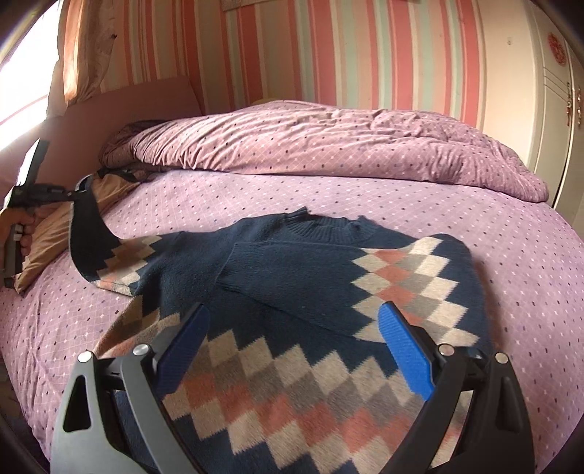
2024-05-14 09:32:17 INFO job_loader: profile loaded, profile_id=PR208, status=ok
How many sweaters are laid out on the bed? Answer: There is one sweater laid out on the bed.
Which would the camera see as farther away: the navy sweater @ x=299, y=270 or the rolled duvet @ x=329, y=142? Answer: the rolled duvet
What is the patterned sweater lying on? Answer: A bed with a floral cover
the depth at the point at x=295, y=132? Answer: 0.642m
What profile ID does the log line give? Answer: The log line gives the profile ID as PR208.
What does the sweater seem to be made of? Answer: It seems to be made of knitted fabric.
